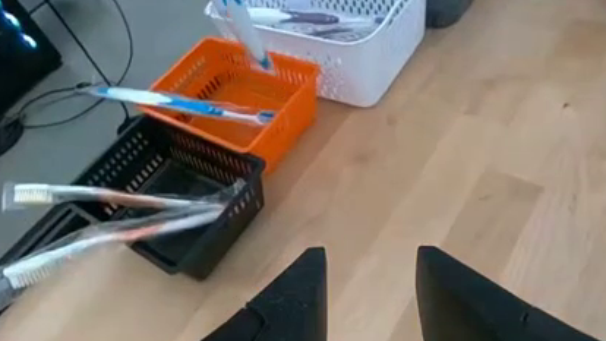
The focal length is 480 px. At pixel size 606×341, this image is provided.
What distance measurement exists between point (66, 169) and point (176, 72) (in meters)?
1.574

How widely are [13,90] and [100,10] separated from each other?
66.0cm

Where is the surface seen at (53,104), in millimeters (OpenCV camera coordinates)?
(-1106, -292, 2155)

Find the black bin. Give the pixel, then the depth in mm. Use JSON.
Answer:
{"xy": [182, 211], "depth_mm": 385}

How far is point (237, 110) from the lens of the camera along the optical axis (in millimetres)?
454

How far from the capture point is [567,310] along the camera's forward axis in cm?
30.0

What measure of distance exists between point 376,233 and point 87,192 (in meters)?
0.242

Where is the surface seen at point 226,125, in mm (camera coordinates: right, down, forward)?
(-78, -46, 493)

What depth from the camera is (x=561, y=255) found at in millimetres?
324

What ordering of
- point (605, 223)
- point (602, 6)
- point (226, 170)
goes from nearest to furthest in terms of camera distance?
point (605, 223), point (226, 170), point (602, 6)

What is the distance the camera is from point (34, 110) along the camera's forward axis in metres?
2.166

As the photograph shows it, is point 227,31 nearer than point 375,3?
Yes

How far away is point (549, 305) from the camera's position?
306 mm

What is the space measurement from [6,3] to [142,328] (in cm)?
228.4

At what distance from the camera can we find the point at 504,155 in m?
0.389

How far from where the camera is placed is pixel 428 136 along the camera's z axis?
0.422 meters

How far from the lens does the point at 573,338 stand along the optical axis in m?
0.063

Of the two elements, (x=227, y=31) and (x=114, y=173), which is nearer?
(x=114, y=173)
